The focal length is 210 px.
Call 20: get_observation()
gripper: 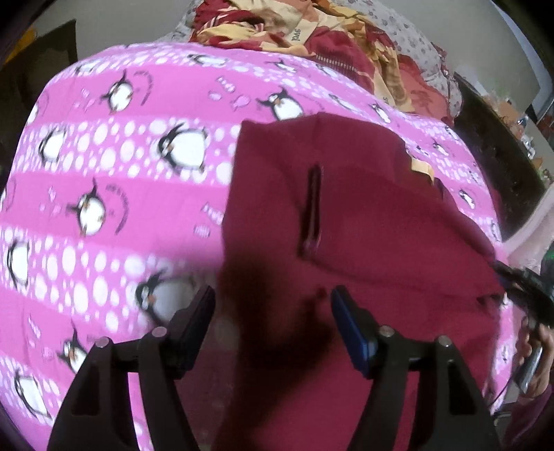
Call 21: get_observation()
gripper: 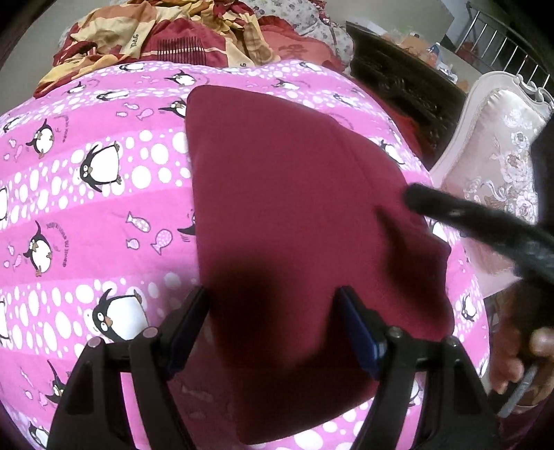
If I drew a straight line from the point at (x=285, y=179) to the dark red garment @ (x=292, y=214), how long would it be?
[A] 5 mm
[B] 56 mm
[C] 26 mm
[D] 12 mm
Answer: C
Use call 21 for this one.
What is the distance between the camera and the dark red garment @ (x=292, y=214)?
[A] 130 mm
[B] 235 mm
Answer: A
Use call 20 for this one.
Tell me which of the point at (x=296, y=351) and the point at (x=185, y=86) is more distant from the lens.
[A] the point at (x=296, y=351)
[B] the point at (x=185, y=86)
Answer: B
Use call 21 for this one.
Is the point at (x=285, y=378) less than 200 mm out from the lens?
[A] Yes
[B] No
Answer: A
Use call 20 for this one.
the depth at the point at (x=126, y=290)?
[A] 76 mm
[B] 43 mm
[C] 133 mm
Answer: C
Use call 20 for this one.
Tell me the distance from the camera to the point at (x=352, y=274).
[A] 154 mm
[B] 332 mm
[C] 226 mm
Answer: A
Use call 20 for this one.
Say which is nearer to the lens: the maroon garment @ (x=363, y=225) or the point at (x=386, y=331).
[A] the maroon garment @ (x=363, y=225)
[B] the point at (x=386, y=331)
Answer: B
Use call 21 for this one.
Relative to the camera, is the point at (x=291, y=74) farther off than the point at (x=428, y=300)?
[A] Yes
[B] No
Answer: A
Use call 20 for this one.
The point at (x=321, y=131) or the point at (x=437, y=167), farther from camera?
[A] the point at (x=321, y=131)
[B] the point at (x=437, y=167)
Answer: B
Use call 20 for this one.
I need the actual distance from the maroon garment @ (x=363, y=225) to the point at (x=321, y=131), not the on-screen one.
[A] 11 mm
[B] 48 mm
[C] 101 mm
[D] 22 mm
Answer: C
